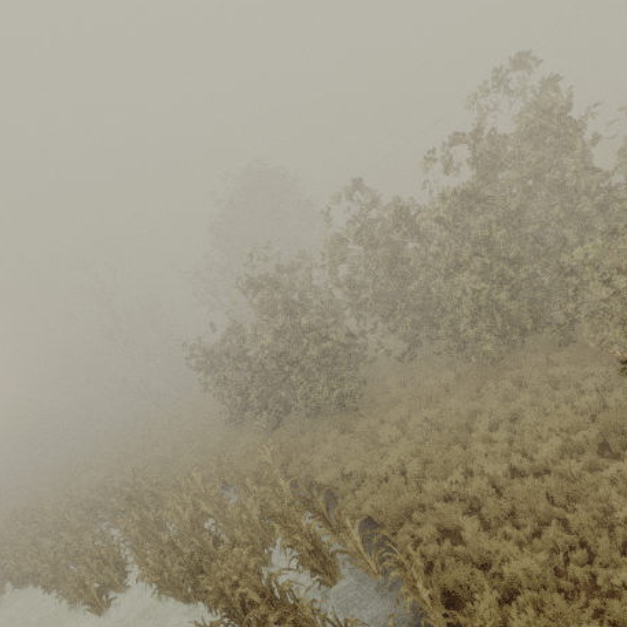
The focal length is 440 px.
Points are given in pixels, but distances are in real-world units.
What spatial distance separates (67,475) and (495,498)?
3145 cm

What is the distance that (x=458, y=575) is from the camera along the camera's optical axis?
263 inches

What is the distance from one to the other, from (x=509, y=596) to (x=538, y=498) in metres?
1.79

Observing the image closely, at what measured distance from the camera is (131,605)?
1224cm

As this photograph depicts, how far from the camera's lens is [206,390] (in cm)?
2244

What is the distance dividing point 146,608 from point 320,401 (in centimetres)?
801

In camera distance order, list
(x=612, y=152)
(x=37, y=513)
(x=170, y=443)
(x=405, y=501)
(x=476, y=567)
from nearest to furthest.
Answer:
1. (x=476, y=567)
2. (x=405, y=501)
3. (x=37, y=513)
4. (x=170, y=443)
5. (x=612, y=152)

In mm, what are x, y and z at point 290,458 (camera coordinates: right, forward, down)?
(-798, 14461, 4949)

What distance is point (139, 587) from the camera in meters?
12.9

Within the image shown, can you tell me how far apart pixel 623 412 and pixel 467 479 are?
3.27 metres

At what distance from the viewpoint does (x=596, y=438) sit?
8.72m

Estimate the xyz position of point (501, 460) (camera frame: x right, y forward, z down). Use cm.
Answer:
(393, 911, 311)

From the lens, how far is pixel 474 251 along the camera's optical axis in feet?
41.3

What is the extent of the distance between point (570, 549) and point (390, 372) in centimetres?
1094

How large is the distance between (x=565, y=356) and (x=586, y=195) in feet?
14.0

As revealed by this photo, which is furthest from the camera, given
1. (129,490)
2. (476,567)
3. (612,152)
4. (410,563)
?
(612,152)

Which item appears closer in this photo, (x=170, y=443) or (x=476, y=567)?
(x=476, y=567)

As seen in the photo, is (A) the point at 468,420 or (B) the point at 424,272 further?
(B) the point at 424,272

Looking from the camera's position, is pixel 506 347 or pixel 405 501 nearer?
pixel 405 501

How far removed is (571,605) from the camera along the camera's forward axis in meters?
5.53

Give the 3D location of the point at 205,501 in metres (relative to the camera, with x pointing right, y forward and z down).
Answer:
(-3.20, 12.45, 5.56)
